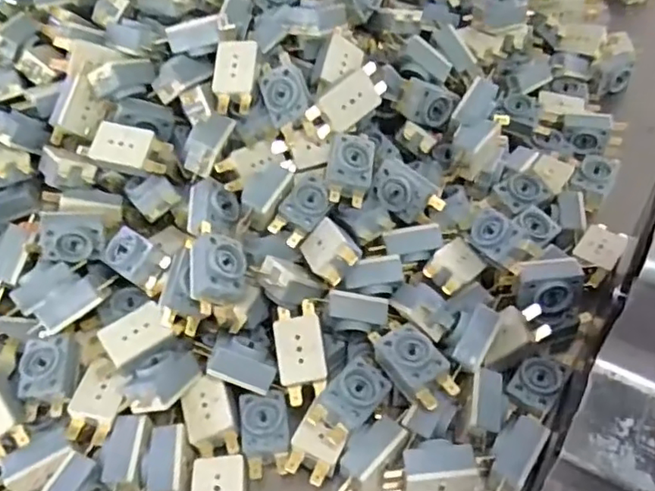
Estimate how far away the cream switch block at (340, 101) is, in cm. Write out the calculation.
Opposite edges: (304, 128), (377, 69)
Actual size ~ 6.1 cm
Apparent size = sqrt((377 - 304)**2 + (128 - 69)**2) = 94 px
Focal length ~ 610 px
Depth = focal length * actual size / apparent size = 610 * 6.1 / 94 = 39.6 cm
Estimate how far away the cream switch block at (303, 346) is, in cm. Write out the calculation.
Opposite edges: (283, 308), (298, 407)
Actual size ~ 5.8 cm
Apparent size = sqrt((298 - 283)**2 + (407 - 308)**2) = 100 px
Depth = focal length * actual size / apparent size = 610 * 5.8 / 100 = 35.4 cm
